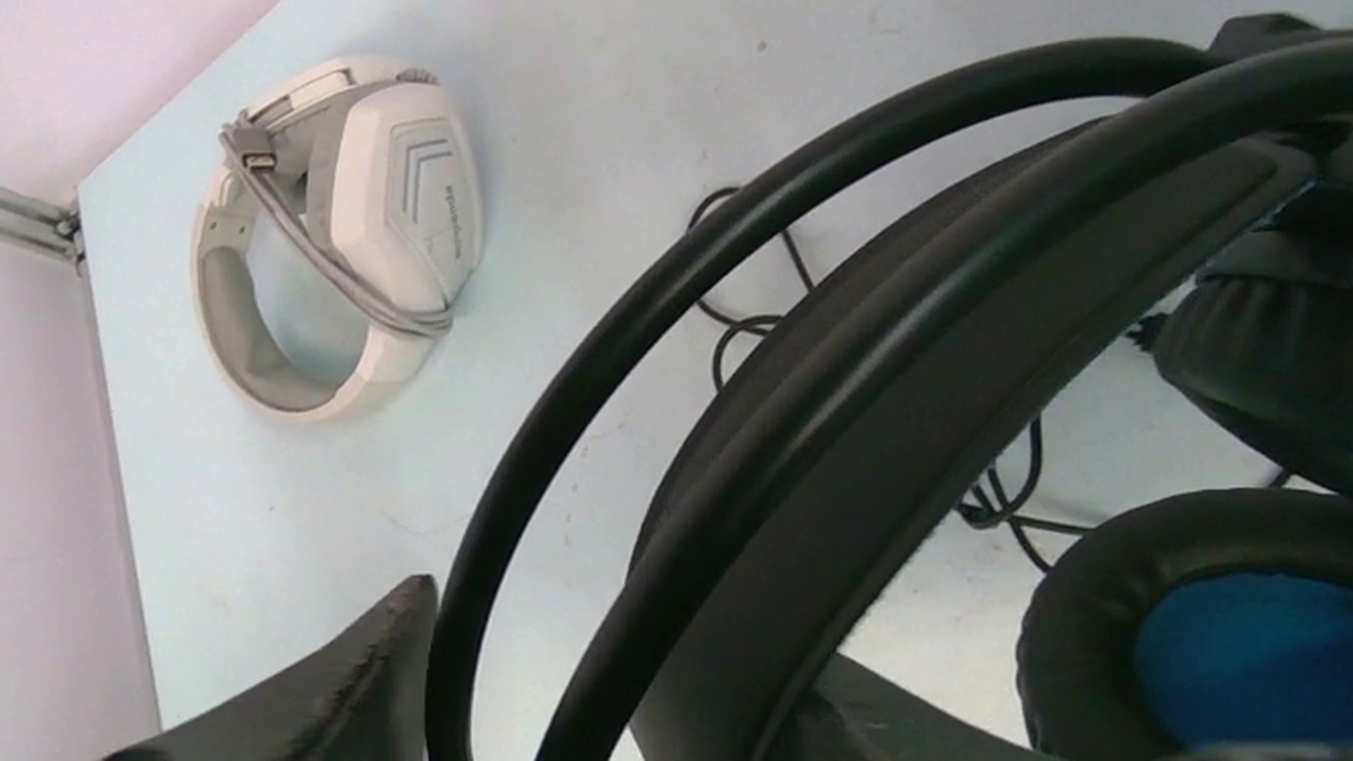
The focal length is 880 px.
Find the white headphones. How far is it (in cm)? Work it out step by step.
Pixel: (347, 151)
Opposite edges: (337, 60), (337, 415)
Apparent size = 415 − 60 = 355 px
Real size ≈ 18.2 cm
Distance from the camera = focal length × real size ÷ apparent size = 880 × 18.2 ÷ 355 = 45.1 cm
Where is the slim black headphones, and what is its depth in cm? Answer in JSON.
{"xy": [1262, 184], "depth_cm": 9.4}
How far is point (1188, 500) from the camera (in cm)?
20.3
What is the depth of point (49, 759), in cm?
59.8
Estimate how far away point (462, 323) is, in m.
0.50
